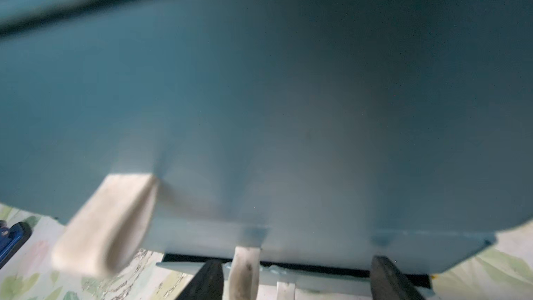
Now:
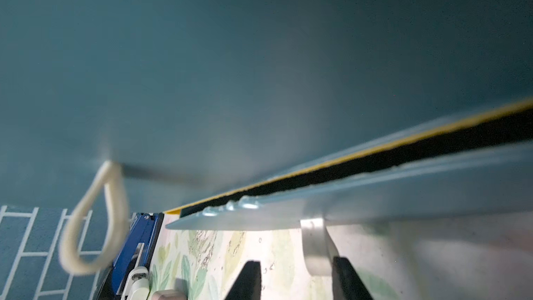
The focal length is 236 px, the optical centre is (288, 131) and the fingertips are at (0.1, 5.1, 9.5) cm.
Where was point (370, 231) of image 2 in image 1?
[305, 291]
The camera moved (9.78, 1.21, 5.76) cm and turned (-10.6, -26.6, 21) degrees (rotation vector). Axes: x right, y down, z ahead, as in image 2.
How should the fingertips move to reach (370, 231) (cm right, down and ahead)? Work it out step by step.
Match in image 1: (305, 291)
Lens distortion: small
Corrected for the turn = (305, 291) rotated by (10.6, 26.6, -21) degrees = (476, 221)
Disparity in x = 476 - 370 = 106 px
Pixels from centre = 476 - 288 = 188 px
Depth = (focal length × move right - pixels from centre × move ahead) / disparity = (236 × 9.78 - 188 × 5.76) / 106 = (2308.08 - 1082.88) / 106 = 1225.2 / 106 = 11.6 cm
Right of the camera ≈ 4.0 cm
Down from the camera ≈ 4.6 cm
Offset = (right, down, depth) - fingertips = (4.0, 4.6, 11.6) - (0.1, 5.1, 9.5) = (3.9, -0.5, 2.1) cm
Between the fingers? no
